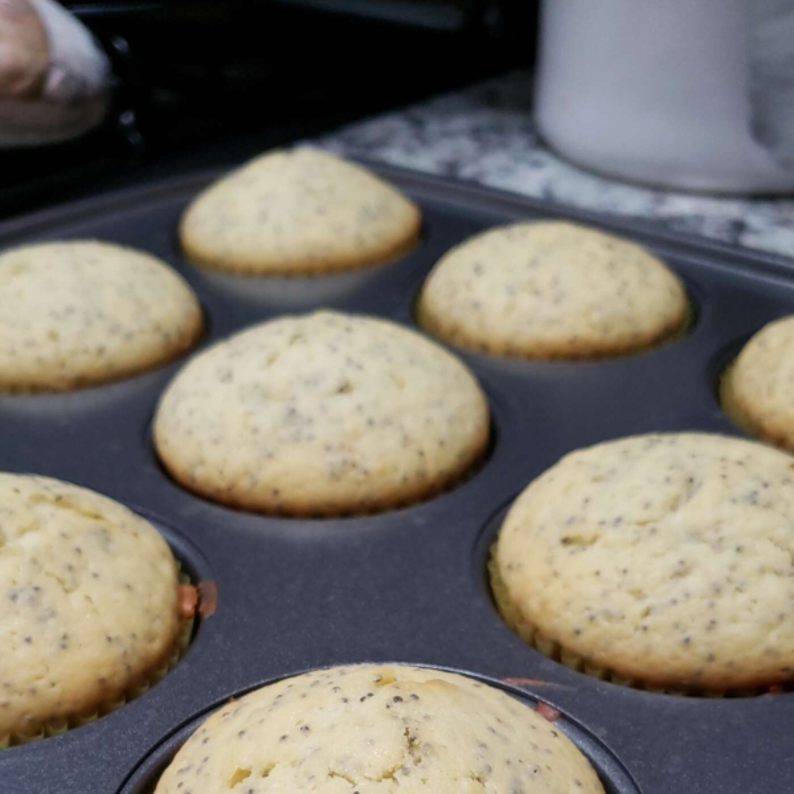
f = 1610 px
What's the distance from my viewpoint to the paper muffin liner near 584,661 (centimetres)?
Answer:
28.5
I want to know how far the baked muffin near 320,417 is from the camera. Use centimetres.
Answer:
32.4
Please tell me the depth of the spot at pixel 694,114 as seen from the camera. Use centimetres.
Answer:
42.3
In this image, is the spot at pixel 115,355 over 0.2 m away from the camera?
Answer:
Yes.
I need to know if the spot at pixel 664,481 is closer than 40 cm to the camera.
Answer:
Yes.
